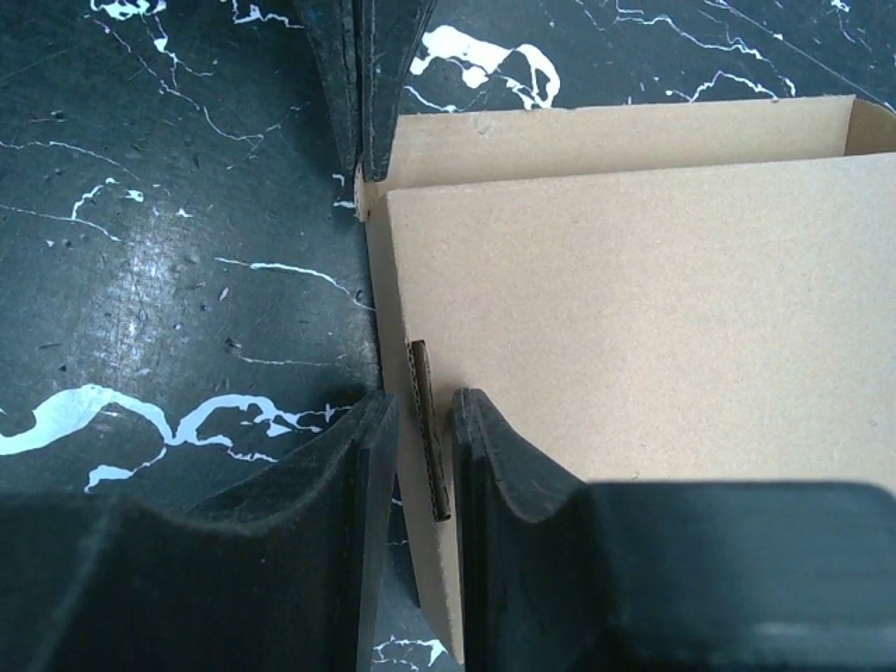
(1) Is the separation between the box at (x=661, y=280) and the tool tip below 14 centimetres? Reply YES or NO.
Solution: YES.
